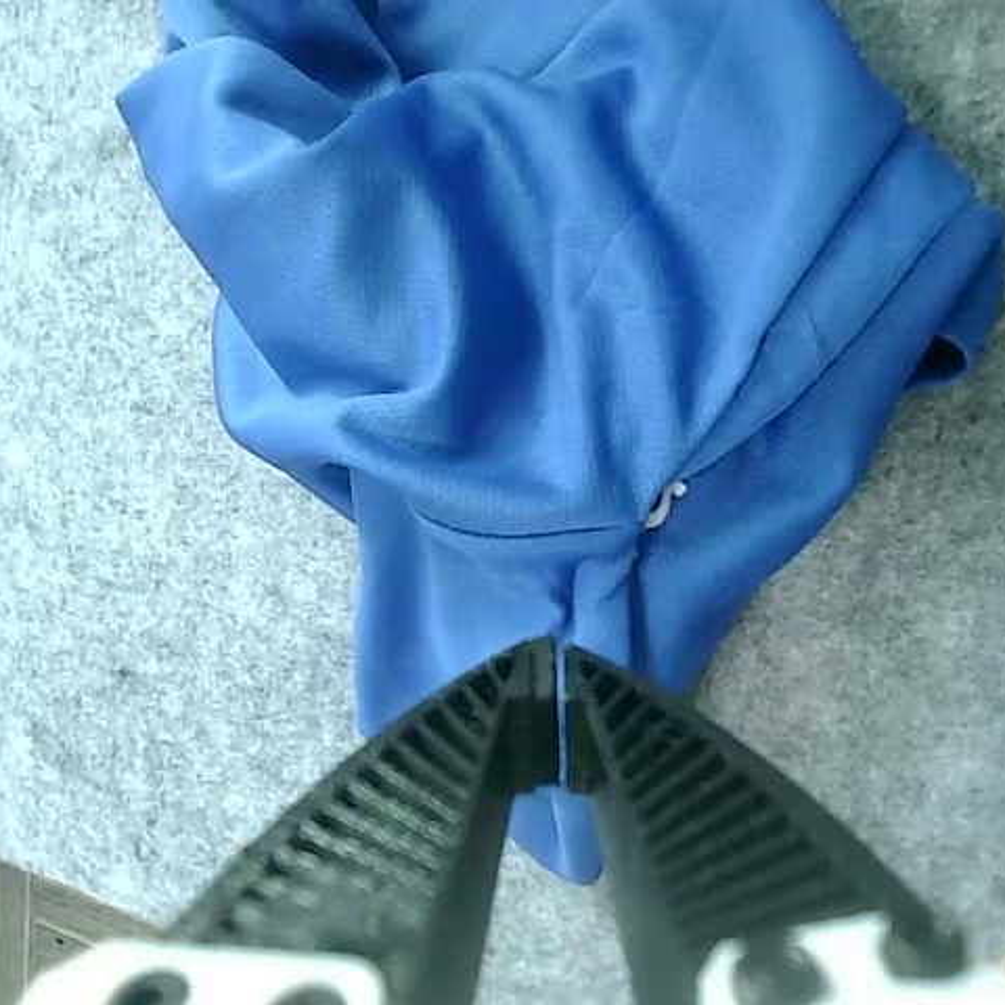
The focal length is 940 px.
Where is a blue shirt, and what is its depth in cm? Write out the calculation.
Location: (576, 273)
Edge pixels: (214, 367), (970, 367)
Size in the image = 970 - 214 = 756 px
Real size ≈ 16.3 cm
Distance from the camera = focal length × real size / size in the image = 940 × 16.3 / 756 = 20.3 cm
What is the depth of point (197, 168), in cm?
18.4
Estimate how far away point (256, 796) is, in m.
0.278
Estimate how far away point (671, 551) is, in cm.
18.5
